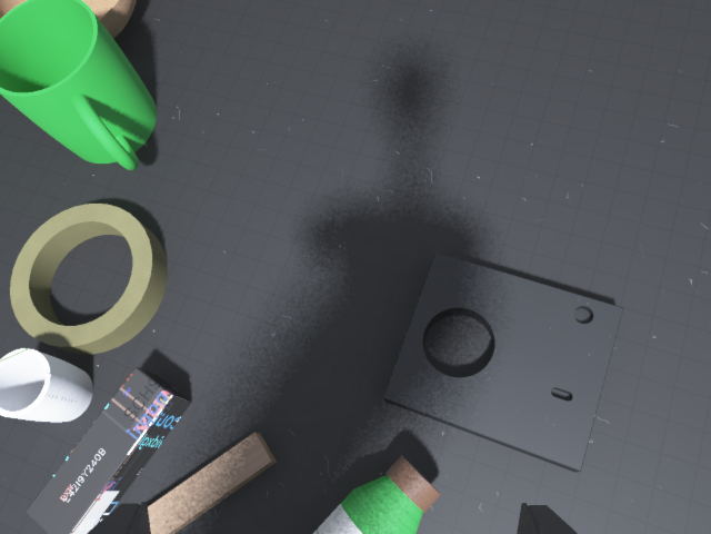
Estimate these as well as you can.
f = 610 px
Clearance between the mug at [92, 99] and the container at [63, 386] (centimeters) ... 13cm
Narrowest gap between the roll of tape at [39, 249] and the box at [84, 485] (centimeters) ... 3cm
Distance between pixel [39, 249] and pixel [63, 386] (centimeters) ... 11cm
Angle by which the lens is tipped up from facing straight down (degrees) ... 22 degrees
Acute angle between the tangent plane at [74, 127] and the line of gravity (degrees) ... 2 degrees
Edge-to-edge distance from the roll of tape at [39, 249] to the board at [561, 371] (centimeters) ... 17cm
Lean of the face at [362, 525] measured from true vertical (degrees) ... 80 degrees
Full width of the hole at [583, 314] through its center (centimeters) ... 1cm
